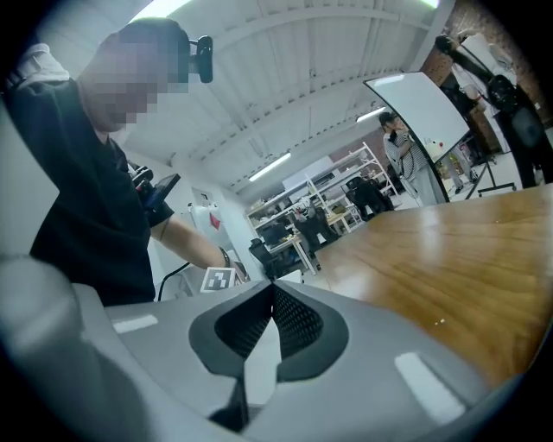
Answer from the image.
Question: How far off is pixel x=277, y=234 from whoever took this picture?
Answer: 298 centimeters.

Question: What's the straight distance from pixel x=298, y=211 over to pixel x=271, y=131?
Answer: 176 centimeters.

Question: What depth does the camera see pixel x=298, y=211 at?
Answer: 182 centimeters.

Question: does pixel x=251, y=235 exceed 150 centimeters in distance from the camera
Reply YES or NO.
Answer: YES.

